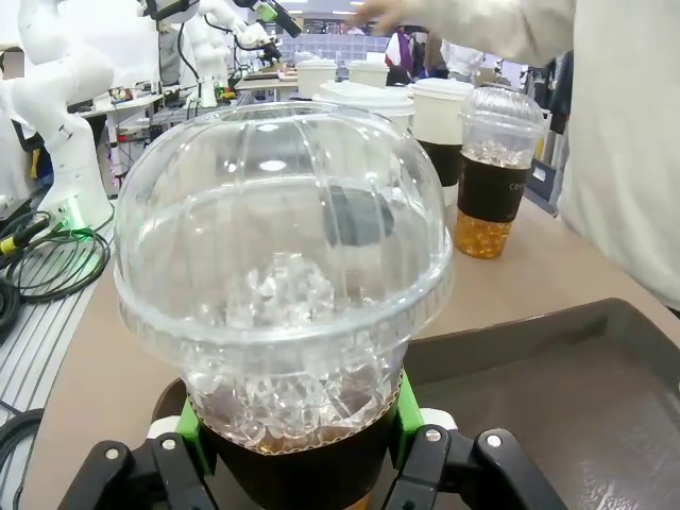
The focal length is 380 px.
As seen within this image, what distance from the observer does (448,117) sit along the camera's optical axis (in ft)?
1.449

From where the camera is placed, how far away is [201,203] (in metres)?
0.070

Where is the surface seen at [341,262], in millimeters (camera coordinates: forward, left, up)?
(73, 0, 0)

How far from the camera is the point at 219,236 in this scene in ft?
0.229

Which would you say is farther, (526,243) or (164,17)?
(164,17)

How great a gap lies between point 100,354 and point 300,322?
0.882 feet

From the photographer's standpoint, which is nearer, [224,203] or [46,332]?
[224,203]

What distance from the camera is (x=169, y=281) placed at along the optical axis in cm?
7.2

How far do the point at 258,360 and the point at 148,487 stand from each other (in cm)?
5.3

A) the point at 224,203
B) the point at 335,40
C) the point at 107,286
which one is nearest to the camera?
the point at 224,203

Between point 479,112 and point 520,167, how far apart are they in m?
0.067

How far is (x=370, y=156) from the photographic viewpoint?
0.076 metres

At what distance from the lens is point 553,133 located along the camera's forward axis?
2.945 metres

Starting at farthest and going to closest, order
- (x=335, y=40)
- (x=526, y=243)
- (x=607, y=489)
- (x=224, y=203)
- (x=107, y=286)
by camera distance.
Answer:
(x=335, y=40) → (x=526, y=243) → (x=107, y=286) → (x=607, y=489) → (x=224, y=203)

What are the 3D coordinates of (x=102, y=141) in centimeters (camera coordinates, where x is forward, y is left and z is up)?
(249.6, 185.6, 95.2)

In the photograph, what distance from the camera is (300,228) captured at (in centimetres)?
7.0

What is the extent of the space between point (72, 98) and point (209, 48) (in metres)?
1.750

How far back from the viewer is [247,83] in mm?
2208

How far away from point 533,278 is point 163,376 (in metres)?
0.353

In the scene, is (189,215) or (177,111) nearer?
(189,215)

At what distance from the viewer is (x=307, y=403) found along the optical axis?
0.084 m

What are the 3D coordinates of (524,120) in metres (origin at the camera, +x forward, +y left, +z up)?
(0.317, -0.173, 0.135)

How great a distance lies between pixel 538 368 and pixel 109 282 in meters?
0.399
